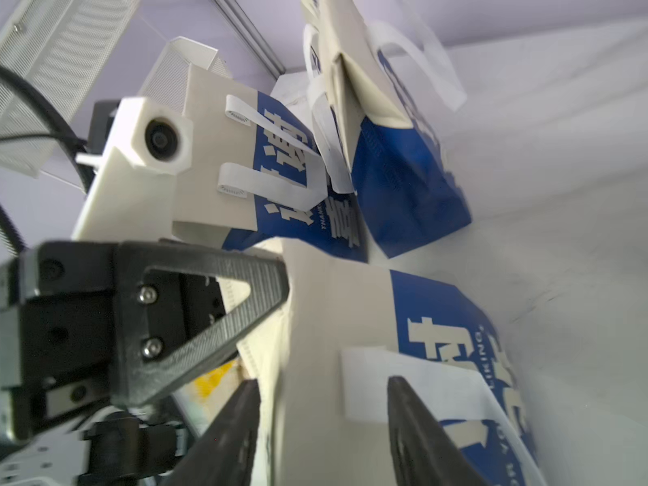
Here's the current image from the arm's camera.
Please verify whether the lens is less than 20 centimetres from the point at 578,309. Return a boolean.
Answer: False
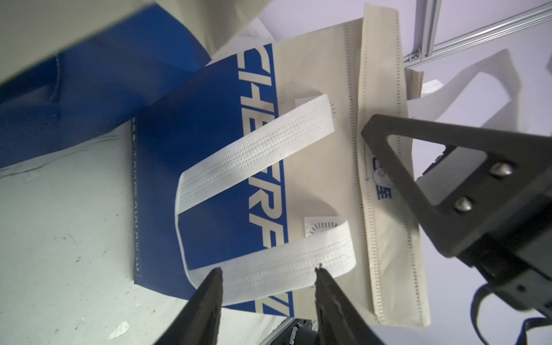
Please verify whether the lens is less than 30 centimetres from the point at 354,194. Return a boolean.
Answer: True
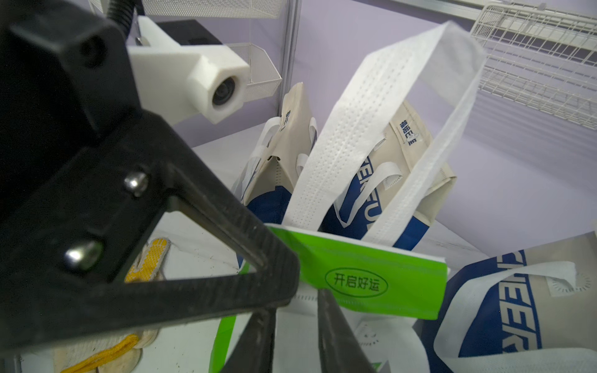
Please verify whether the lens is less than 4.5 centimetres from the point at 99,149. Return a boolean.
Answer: False
